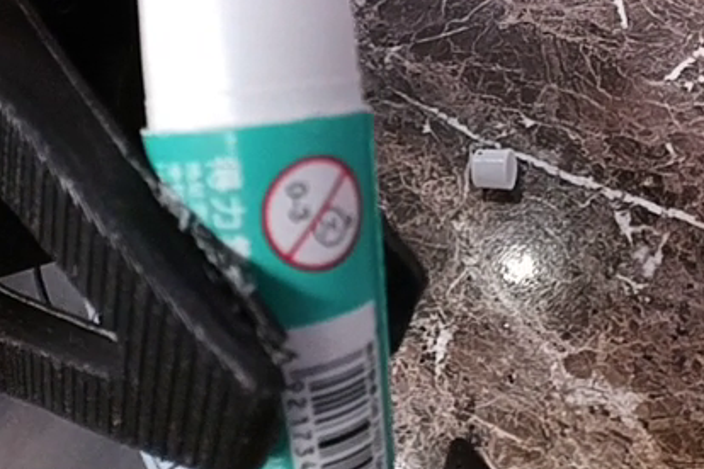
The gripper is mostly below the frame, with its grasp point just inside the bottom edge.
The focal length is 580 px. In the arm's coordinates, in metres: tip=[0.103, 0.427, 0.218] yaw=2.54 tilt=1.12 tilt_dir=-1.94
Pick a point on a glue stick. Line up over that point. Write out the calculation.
Glue stick: at (261, 138)
Spot straight below the gripper: (347, 465)
Gap right in the image ≈ 0.023 m (measured parallel to the ground, though from here the point appears left of the landing spot)
Gap up in the image ≈ 0.018 m
Image right, in the arm's axes = (cos(yaw), sin(yaw)) = (cos(2.54), sin(2.54)) = (-0.824, 0.566)
Image up, in the arm's axes = (-sin(yaw), cos(yaw)) = (-0.566, -0.824)
Move = gap right × image right + gap up × image up = 0.023 × (-0.824, 0.566) + 0.018 × (-0.566, -0.824) = (-0.029, -0.002) m
New position = tip + move = (0.103, 0.427) + (-0.029, -0.002) = (0.074, 0.425) m
Distance to move = √((-0.029)² + (-0.002)²) = 0.029 m
Lined up before the move (within 0.02 m)? 0.029 ≥ 0.02, so no
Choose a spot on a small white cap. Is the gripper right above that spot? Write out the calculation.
Small white cap: at (249, 33)
Spot straight below the gripper: (347, 465)
Gap right in the image ≈ 0.024 m (measured parallel to the ground, though from here the point appears left of the landing spot)
Gap up in the image ≈ 0.026 m
Image right, in the arm's axes = (cos(yaw), sin(yaw)) = (cos(2.54), sin(2.54)) = (-0.824, 0.566)
Image up, in the arm's axes = (-sin(yaw), cos(yaw)) = (-0.566, -0.824)
Move = gap right × image right + gap up × image up = 0.024 × (-0.824, 0.566) + 0.026 × (-0.566, -0.824) = (-0.034, -0.008) m
New position = tip + move = (0.103, 0.427) + (-0.034, -0.008) = (0.069, 0.419) m
Distance to move = √((-0.034)² + (-0.008)²) = 0.035 m
Lined up (within 0.02 m)? 0.035 ≥ 0.02, so no
